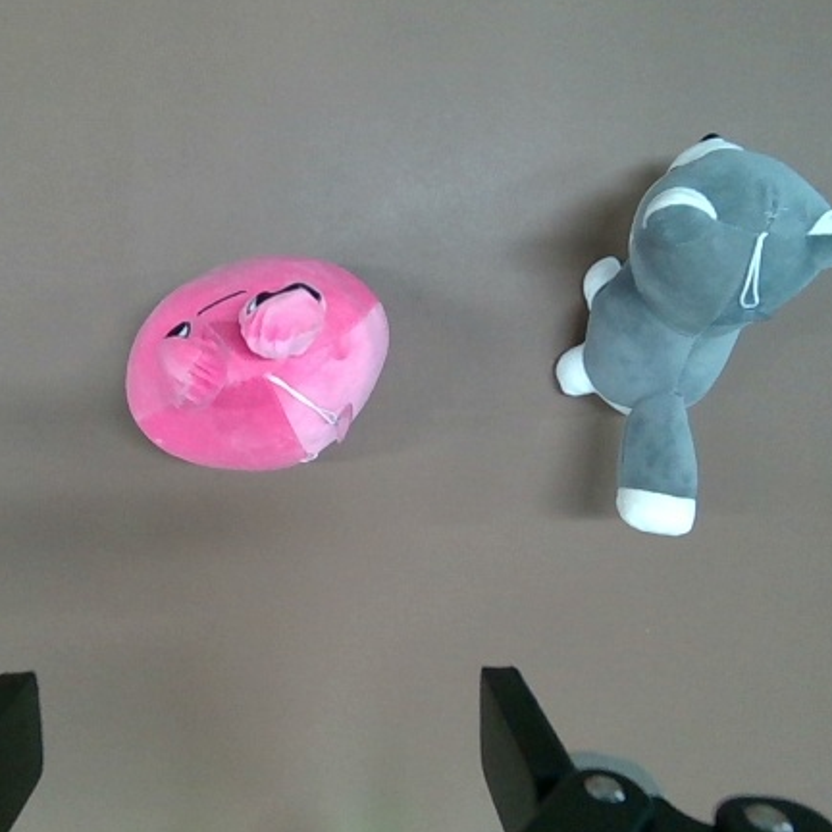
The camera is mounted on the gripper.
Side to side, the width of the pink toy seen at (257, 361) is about 0.17m.
